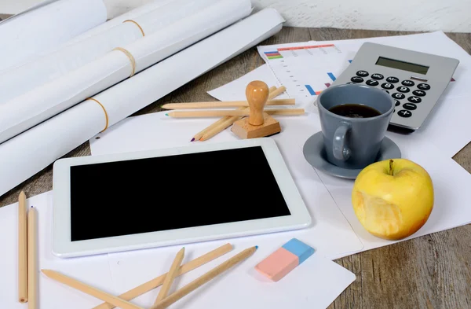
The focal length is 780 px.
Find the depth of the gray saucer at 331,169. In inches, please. 33.3 inches
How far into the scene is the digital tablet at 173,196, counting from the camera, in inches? 32.1 inches
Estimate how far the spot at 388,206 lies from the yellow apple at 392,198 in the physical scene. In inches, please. 0.4 inches
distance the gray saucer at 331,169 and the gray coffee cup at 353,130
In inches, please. 2.1 inches
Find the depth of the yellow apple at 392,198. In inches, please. 29.3 inches
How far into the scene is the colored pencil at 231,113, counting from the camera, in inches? 37.5 inches
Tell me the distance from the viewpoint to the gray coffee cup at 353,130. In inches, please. 32.1 inches
